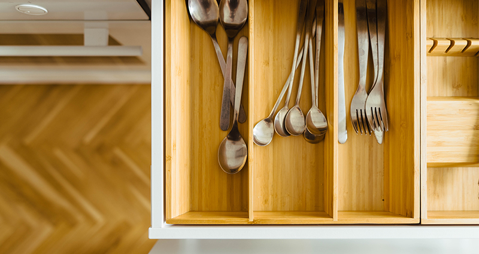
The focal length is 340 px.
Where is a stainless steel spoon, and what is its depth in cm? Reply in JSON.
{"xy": [235, 139], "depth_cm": 47.5}
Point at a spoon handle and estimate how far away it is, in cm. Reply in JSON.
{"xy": [227, 89], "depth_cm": 47.6}
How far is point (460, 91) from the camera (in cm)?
48.8
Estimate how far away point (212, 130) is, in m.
0.49
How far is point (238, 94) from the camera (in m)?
0.48
